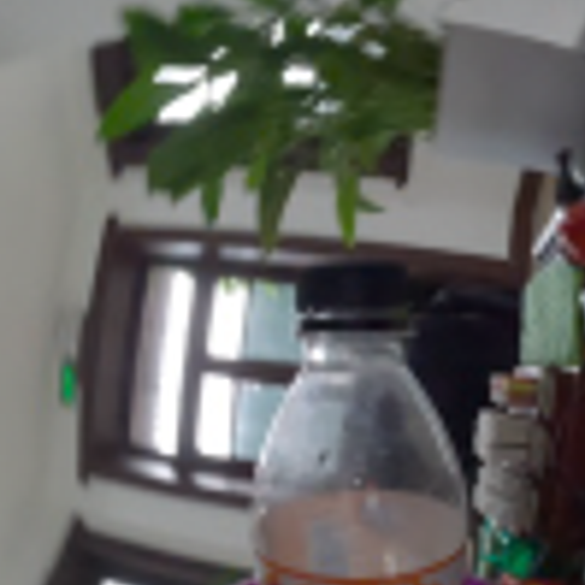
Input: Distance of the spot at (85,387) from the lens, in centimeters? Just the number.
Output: 387.5
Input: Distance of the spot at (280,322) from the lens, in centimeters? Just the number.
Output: 413.3
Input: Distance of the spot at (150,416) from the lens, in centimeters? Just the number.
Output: 423.8
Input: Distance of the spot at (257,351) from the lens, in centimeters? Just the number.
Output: 413.9
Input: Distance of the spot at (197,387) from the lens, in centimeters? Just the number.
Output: 418.7
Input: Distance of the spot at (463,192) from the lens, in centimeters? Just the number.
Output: 355.3
